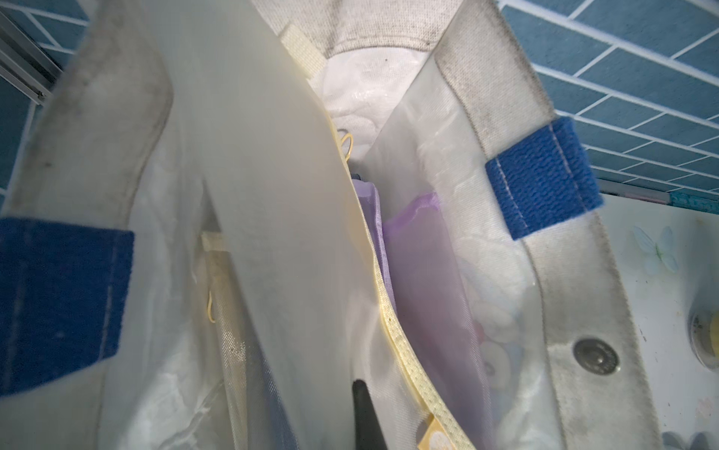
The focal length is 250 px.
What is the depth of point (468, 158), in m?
0.131
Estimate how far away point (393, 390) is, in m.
0.131
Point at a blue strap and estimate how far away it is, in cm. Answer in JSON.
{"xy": [543, 182], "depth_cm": 10.7}
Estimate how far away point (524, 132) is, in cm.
10.8
